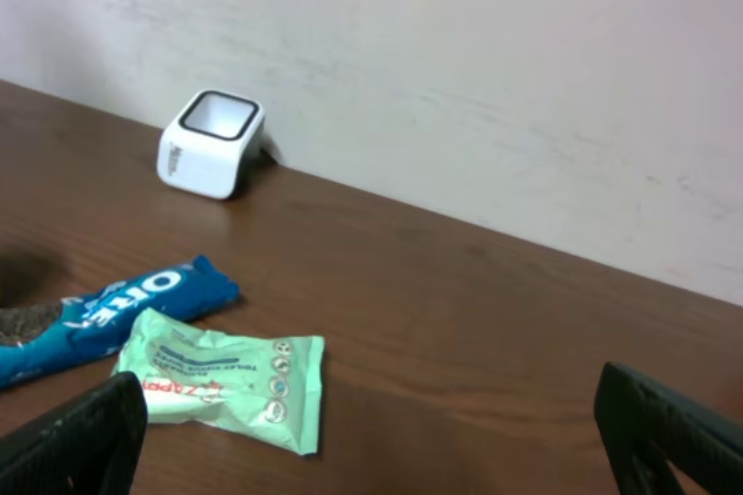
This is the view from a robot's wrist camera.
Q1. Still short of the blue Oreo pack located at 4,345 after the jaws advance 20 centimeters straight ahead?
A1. No.

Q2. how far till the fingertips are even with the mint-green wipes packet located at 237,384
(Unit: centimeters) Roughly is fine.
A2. 13

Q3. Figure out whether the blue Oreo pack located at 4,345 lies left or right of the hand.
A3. left

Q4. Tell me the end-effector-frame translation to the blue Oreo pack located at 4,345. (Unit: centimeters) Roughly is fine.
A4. 20 to the left, 8 down, 13 forward

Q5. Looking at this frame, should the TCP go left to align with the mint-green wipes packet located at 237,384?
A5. Yes.

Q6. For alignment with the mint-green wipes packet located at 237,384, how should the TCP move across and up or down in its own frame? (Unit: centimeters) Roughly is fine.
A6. 7 to the left, 11 down

